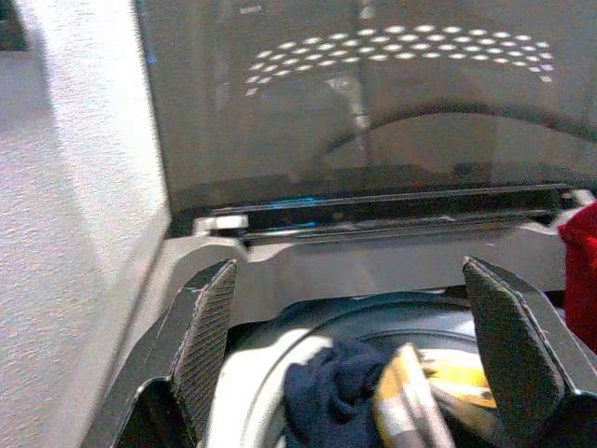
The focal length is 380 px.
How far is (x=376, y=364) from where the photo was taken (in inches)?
14.65

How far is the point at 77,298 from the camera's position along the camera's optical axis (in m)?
0.49

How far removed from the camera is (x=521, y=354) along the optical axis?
77 millimetres

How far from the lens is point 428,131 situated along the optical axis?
35.0cm

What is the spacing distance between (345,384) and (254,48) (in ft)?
1.04

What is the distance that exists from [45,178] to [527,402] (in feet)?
1.65

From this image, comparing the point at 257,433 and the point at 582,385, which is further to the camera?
the point at 257,433

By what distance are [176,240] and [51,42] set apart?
303 millimetres

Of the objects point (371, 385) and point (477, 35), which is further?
point (371, 385)

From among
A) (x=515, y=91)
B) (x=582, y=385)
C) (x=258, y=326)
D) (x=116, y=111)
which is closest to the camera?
(x=582, y=385)

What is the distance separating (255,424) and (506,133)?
0.35 meters

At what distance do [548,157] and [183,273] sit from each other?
361 mm

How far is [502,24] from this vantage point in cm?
31.1

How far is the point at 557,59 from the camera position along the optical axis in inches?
13.00

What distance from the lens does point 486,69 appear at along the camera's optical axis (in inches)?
12.91

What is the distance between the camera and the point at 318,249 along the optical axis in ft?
1.14

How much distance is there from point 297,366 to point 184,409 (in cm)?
34.2

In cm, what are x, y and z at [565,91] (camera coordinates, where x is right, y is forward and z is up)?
(24.3, 34.5, 12.0)

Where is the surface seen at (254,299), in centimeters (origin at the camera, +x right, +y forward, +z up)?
(-4.2, 34.6, -7.0)

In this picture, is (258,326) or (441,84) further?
(258,326)

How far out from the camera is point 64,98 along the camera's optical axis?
1.493ft

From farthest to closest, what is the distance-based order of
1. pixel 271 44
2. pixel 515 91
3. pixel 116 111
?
1. pixel 116 111
2. pixel 515 91
3. pixel 271 44

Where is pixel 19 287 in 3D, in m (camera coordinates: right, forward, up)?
(-0.286, 0.384, -0.066)
